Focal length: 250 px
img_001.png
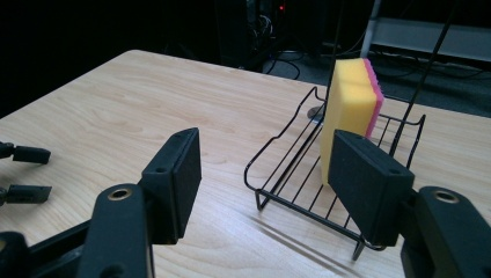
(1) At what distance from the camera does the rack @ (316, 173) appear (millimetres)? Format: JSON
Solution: {"value_mm": 324}
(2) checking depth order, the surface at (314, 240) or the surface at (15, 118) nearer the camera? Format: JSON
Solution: {"value": "surface at (314, 240)"}
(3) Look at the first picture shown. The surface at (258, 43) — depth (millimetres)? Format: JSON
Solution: {"value_mm": 1745}
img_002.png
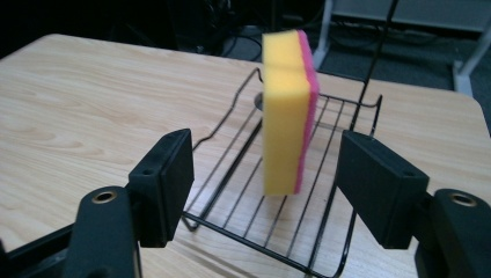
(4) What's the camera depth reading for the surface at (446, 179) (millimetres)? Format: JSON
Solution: {"value_mm": 250}
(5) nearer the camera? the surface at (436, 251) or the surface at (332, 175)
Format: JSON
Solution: {"value": "surface at (436, 251)"}
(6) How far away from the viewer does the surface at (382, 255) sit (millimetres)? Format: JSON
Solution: {"value_mm": 208}
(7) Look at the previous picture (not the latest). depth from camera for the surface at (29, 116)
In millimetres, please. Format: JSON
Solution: {"value_mm": 483}
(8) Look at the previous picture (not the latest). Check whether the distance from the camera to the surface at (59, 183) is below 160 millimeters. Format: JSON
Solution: {"value": false}
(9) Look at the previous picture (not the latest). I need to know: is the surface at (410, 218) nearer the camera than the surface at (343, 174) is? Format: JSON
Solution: {"value": true}
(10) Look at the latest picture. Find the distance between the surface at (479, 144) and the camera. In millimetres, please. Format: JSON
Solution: {"value_mm": 274}
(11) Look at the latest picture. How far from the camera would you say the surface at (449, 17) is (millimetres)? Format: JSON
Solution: {"value_mm": 1268}
